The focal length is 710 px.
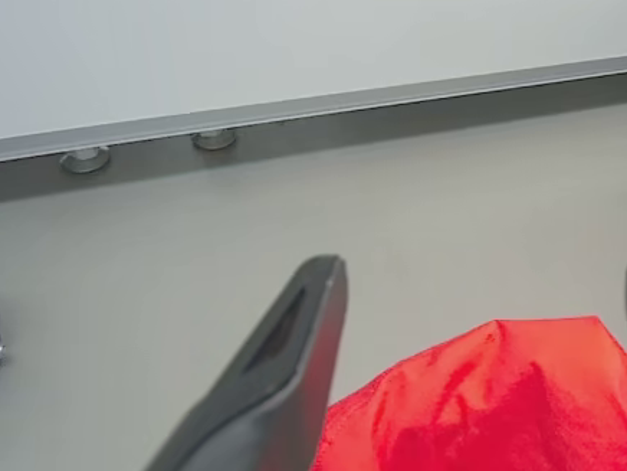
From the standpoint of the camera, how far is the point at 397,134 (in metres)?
0.68

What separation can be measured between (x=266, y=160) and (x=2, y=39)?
0.753ft

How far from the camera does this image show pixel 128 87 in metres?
0.55

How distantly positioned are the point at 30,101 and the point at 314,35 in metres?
0.20

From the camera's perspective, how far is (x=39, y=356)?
533 millimetres

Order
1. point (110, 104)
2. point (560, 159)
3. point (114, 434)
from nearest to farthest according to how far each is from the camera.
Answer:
point (114, 434)
point (110, 104)
point (560, 159)

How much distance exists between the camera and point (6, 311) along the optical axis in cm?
55.9

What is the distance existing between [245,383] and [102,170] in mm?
598

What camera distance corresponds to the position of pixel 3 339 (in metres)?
0.54

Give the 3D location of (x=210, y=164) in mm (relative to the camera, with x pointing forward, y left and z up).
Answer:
(656, 85, 63)

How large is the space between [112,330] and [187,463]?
1.604 feet

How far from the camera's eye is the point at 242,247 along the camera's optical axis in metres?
0.59

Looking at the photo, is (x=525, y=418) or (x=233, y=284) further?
(x=233, y=284)

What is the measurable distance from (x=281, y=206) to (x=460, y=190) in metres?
0.16

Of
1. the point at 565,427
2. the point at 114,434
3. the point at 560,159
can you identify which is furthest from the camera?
the point at 560,159

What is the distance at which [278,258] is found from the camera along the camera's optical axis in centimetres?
58.2

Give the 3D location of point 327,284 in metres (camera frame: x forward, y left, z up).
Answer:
(0.099, -0.003, -0.007)

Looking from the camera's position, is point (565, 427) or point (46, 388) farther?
point (46, 388)

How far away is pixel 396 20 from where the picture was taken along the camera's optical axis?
0.55 metres

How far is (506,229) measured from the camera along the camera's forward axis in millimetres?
592

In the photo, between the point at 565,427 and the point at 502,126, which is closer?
the point at 565,427

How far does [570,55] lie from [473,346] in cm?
40.4

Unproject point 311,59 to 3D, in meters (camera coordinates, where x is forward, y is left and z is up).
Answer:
(0.566, -0.002, 0.139)
